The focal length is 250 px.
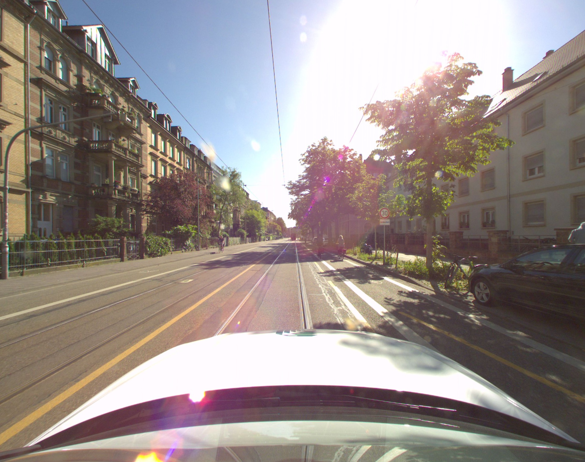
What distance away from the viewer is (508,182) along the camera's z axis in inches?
688

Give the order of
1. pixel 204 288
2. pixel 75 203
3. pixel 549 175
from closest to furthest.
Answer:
1. pixel 204 288
2. pixel 549 175
3. pixel 75 203

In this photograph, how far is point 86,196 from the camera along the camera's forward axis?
781 inches

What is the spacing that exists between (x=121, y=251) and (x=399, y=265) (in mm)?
19413

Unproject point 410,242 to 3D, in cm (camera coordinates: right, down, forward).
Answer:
(955, 96, 1998)

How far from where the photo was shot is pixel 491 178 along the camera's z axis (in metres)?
19.3

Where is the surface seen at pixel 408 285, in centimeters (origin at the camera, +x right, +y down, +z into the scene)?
(375, 175, 795)

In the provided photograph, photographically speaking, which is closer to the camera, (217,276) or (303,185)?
(217,276)

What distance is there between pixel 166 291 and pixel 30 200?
53.2ft

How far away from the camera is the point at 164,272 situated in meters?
11.1

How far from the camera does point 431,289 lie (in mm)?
7318

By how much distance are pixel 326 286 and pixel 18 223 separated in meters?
19.2

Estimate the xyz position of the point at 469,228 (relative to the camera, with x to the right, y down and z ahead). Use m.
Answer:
(15.30, -0.21, 21.38)

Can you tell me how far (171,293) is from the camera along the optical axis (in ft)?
21.9

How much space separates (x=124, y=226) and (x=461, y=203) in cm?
3025

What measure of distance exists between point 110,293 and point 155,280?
2.14 m

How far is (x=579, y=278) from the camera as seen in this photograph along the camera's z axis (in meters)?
3.67

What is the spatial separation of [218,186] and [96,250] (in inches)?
1234

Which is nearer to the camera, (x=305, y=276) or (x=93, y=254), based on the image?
(x=305, y=276)

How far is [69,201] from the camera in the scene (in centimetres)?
1844

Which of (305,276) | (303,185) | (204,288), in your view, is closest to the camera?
(204,288)

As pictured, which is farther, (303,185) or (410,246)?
(303,185)

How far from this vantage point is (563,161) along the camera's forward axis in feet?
45.7
